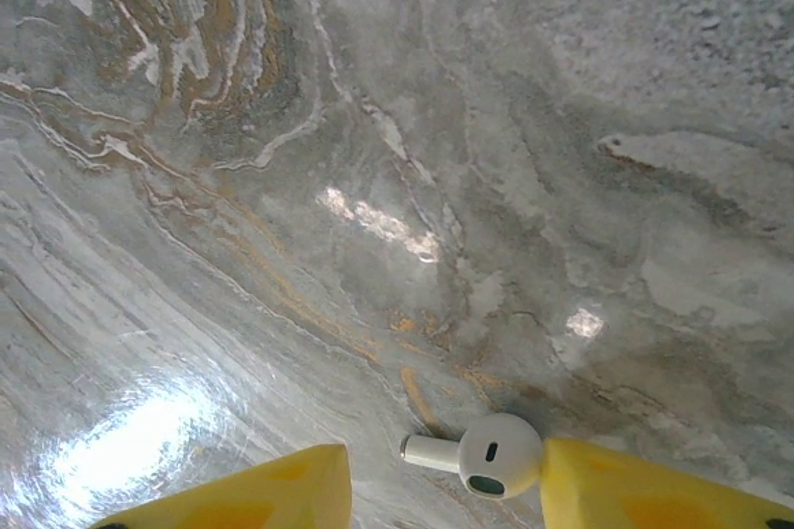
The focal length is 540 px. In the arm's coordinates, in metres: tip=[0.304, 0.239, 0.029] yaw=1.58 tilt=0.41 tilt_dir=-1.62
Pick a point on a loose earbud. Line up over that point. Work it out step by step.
Loose earbud: at (496, 454)
Where the gripper would land: (461, 437)
Offset right in the image ≈ 0.007 m
Offset up in the image ≈ 0.000 m
Image right, in the arm's axes = (cos(yaw), sin(yaw)) = (cos(1.58), sin(1.58)) = (-0.009, 1.000)
Image up, in the arm's axes = (-sin(yaw), cos(yaw)) = (-1.000, -0.009)
Move = offset right × image right + offset up × image up = 0.007 × (-0.009, 1.000) + 0.000 × (-1.000, -0.009) = (0.000, 0.007) m
Goal = tip + move = (0.304, 0.239) + (0.000, 0.007) = (0.304, 0.246) m
Length of the move = √(0.000² + 0.007²) = 0.007 m
Lined up already (within 0.02 m)? 0.007 < 0.02, so yes
